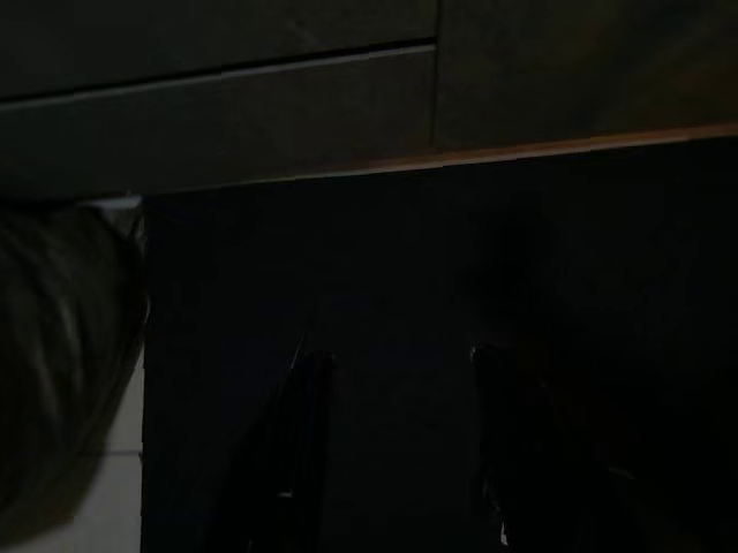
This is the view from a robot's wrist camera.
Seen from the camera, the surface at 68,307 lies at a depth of 65.8 centimetres.
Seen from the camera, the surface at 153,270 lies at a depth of 79.7 centimetres.
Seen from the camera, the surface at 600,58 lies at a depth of 42.3 centimetres.
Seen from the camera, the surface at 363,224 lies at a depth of 76.0 centimetres.
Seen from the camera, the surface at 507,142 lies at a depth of 60.6 centimetres.
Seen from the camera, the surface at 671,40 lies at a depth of 40.4 centimetres.
